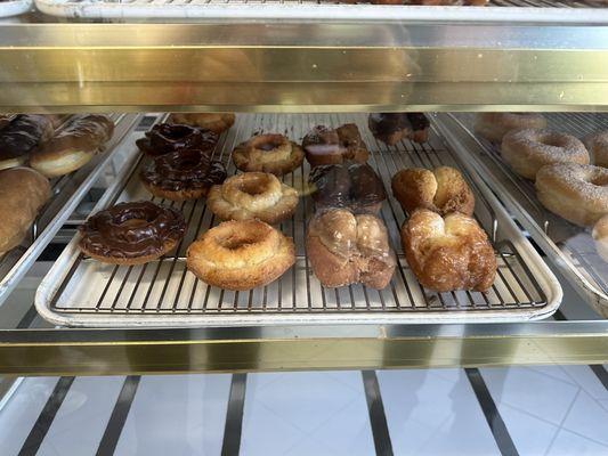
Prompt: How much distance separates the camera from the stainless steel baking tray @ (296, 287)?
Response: 760 mm

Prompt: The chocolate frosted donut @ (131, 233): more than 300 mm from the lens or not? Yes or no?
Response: yes

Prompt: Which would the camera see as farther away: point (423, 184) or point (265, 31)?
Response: point (423, 184)

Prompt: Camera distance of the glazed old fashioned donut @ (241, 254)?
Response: 748 mm

